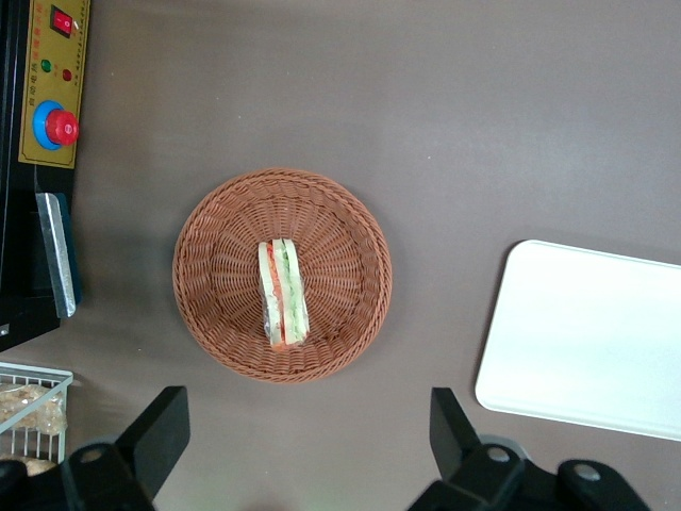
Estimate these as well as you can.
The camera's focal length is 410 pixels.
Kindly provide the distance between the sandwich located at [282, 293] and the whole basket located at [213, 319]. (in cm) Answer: Roughly 13.7 centimetres
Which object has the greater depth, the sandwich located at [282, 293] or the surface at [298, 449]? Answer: The surface at [298, 449]
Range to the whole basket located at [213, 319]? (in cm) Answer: Roughly 58.7 centimetres
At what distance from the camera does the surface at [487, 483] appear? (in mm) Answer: Roughly 92 millimetres
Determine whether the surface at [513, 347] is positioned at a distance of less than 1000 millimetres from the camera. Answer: Yes
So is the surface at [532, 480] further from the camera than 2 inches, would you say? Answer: Yes
